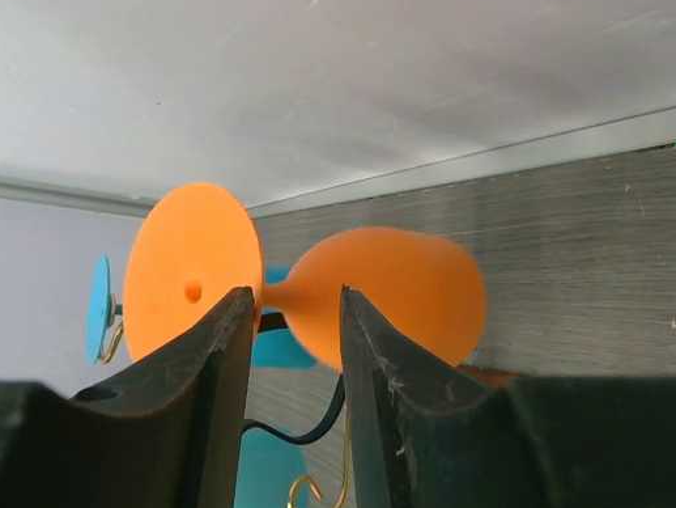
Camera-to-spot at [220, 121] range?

Approximately 40.4 cm.

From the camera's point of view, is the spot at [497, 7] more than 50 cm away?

no

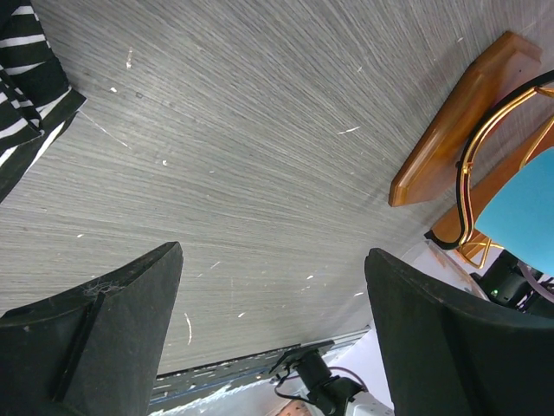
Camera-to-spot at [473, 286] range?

Approximately 49.8 cm.

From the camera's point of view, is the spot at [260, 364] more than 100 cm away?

no

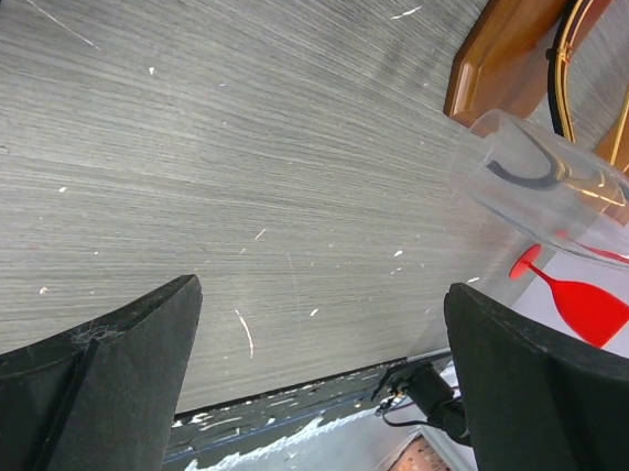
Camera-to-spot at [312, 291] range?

Approximately 39.5 cm.

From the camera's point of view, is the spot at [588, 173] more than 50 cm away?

no

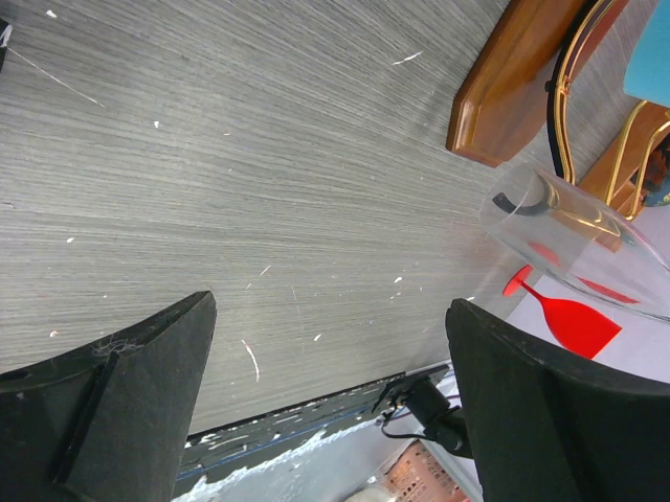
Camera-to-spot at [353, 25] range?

Approximately 22.3 cm.

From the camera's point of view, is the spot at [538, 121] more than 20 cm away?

yes

